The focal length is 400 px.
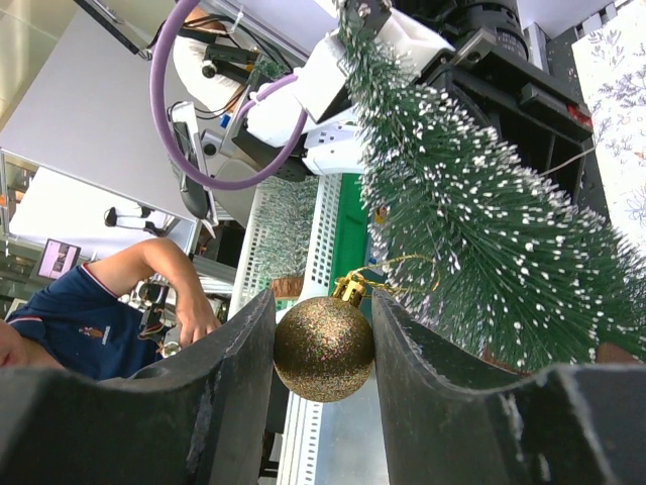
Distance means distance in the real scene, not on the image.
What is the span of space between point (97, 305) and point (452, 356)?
1086mm

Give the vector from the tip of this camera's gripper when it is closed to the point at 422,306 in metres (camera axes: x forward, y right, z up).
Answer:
(0.015, 0.041, -0.005)

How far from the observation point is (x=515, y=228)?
0.471 feet

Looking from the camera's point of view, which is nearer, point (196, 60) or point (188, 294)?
point (188, 294)

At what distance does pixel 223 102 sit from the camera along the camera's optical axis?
1.376m

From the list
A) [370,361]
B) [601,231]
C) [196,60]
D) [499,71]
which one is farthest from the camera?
[196,60]

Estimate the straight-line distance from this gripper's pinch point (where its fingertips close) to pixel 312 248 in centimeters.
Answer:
40.4

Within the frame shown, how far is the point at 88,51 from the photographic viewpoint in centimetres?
202.3

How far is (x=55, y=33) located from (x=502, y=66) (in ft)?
9.513

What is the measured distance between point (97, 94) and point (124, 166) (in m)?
0.387

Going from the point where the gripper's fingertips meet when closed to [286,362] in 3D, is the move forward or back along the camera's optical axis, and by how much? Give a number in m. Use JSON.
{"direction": "back", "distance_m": 0.021}

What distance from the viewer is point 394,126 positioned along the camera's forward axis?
151mm

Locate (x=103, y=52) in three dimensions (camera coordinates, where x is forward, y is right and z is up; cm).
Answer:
(205.4, -117.5, 102.3)

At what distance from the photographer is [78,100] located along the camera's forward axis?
6.447 feet

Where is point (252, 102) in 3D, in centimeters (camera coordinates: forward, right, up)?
(44.7, -8.4, 16.3)

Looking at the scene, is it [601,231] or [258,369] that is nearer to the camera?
[258,369]

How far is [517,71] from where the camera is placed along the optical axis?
199 mm

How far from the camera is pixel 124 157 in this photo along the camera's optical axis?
2044mm

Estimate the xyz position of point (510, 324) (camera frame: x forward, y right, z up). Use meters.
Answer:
(0.147, 0.069, -0.029)

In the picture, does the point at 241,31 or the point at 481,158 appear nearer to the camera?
the point at 481,158

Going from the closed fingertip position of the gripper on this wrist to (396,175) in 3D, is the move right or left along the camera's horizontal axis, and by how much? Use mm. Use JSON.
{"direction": "right", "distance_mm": 28}

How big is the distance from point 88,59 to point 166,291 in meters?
1.759

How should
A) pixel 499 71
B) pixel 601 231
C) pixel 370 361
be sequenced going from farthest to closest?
pixel 499 71 > pixel 601 231 > pixel 370 361

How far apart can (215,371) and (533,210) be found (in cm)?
12.5

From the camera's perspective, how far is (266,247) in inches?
24.80

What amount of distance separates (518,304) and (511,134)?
10.9cm

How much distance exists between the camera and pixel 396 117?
150mm
